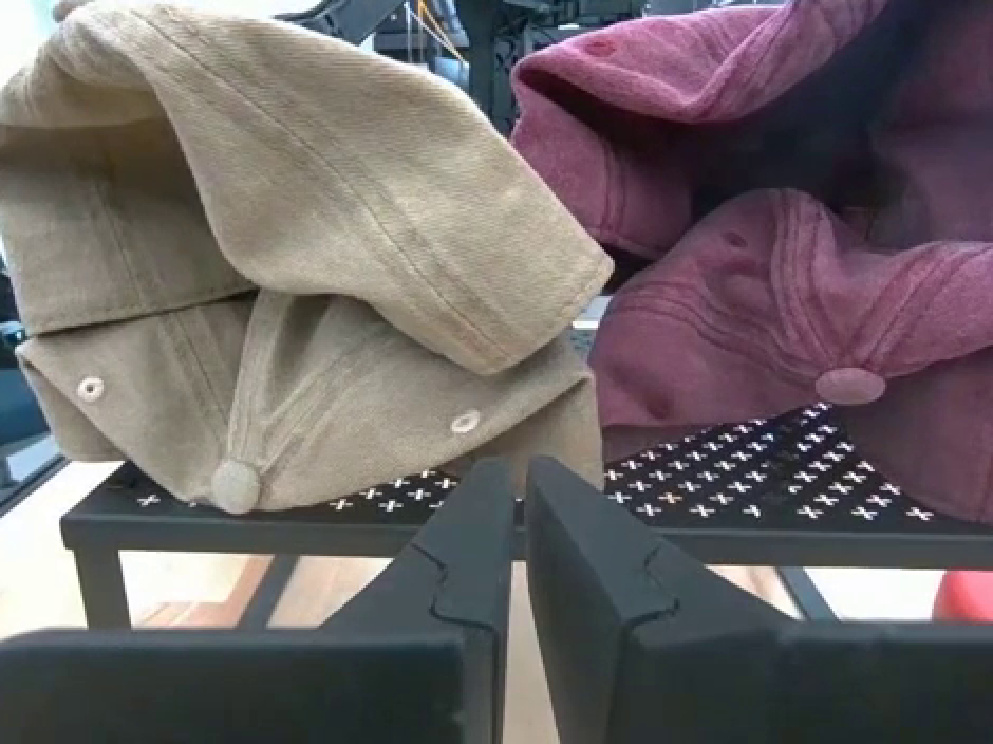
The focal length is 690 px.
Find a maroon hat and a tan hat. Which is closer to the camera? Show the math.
Maroon hat: at (852, 151), depth ≈ 26.4 cm
Tan hat: at (307, 271), depth ≈ 18.7 cm
Comparison: 18.7 < 26.4
Closer to the camera: tan hat
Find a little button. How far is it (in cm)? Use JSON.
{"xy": [848, 385], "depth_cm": 23.0}
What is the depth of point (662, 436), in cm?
27.1
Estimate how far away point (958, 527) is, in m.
0.224
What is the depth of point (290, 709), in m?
0.035
